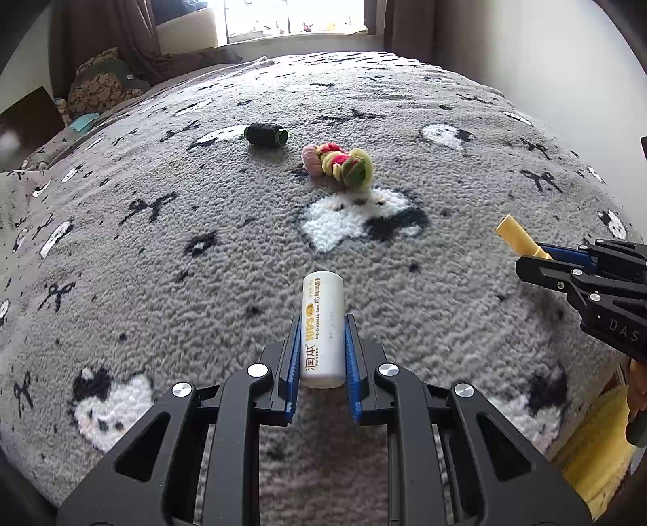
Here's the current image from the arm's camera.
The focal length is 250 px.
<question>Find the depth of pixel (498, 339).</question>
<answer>11.6 centimeters</answer>
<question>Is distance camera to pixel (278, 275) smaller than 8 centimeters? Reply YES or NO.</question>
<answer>NO</answer>
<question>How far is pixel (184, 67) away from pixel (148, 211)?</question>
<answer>140.4 centimeters</answer>
